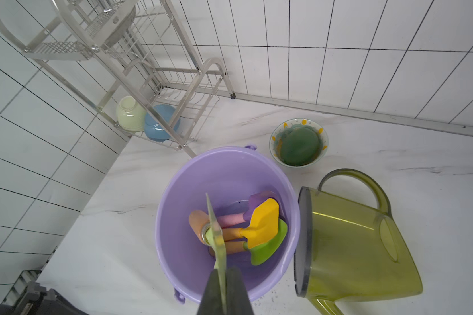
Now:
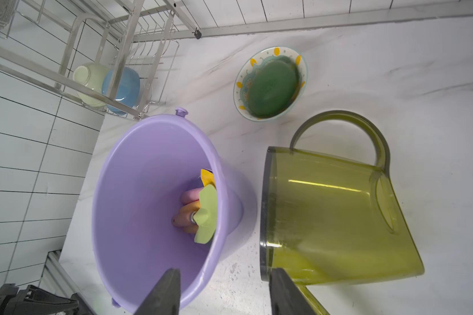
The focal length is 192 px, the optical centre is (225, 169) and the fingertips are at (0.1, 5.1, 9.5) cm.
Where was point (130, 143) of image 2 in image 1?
[202, 164]
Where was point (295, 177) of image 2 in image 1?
[326, 211]
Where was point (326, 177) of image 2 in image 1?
[345, 214]
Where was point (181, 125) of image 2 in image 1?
[256, 157]
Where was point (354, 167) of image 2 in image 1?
[365, 209]
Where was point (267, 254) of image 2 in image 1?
[307, 272]
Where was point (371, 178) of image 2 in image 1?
[377, 219]
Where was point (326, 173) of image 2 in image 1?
[345, 212]
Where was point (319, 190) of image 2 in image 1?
[343, 222]
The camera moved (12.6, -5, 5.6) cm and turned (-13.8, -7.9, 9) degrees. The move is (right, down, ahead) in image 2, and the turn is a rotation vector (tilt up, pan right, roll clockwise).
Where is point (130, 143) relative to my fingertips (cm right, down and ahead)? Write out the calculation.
Match in image 1: (202, 164)
Lens distortion: small
Corrected for the turn = (202, 164) rotated by (13.8, 7.9, -9) degrees = (224, 119)
Parallax in x = 224 - 130 = 94 px
Pixels from centre = 224 - 225 = -1 px
Depth = (focal length * move right - pixels from centre * move ahead) / parallax = (192 * 12.6 - (-1) * 5.6) / 94 = (2419.2 - (-5.6)) / 94 = 2424.8 / 94 = 25.8 cm
Right of the camera ≈ -12.8 cm
Down from the camera ≈ -3.3 cm
Offset = (right, down, depth) - fingertips = (-12.8, -3.3, 25.8) - (0.1, 5.1, 9.5) = (-12.9, -8.4, 16.3) cm
Between the fingers? no
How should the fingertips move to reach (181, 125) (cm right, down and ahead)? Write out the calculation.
Match in image 1: (256, 157)
Lens distortion: small
Corrected for the turn = (256, 157) rotated by (13.8, 7.9, -9) degrees = (280, 100)
Parallax in x = 280 - 181 = 99 px
Pixels from centre = 280 - 225 = 55 px
Depth = (focal length * move right - pixels from centre * move ahead) / parallax = (192 * 12.6 - 55 * 5.6) / 99 = (2419.2 - 308) / 99 = 2111.2 / 99 = 21.3 cm
Right of the camera ≈ -4.9 cm
Down from the camera ≈ -4.5 cm
Offset = (right, down, depth) - fingertips = (-4.9, -4.5, 21.3) - (0.1, 5.1, 9.5) = (-5.0, -9.6, 11.8) cm
Between the fingers? no
